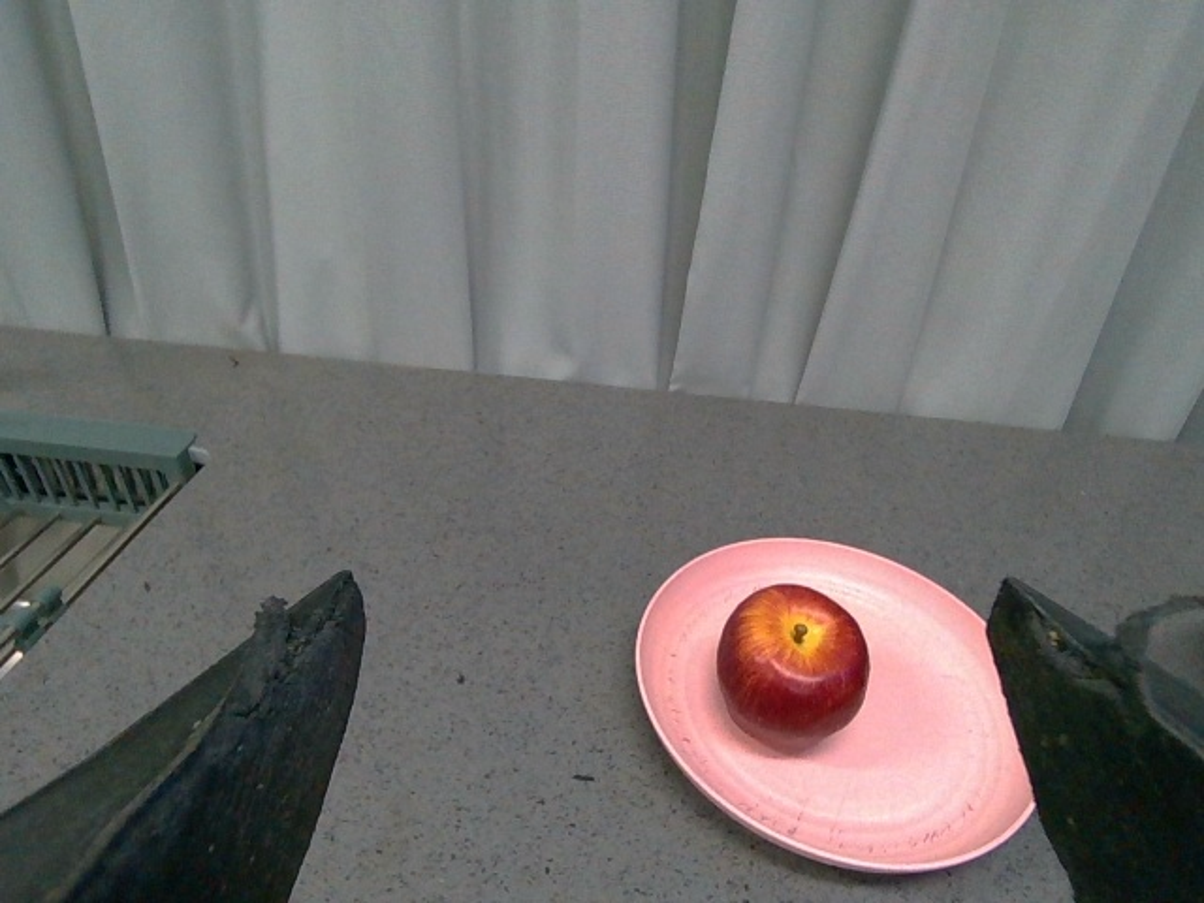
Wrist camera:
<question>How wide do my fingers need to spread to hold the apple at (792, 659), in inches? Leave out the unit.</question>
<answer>3.0</answer>
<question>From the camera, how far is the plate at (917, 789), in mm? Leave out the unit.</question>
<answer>390</answer>
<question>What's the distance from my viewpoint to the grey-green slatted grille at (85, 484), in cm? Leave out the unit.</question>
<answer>64.9</answer>
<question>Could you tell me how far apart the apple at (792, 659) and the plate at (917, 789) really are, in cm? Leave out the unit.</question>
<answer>10.1</answer>
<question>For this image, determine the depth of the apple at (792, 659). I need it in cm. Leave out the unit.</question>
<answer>37.7</answer>
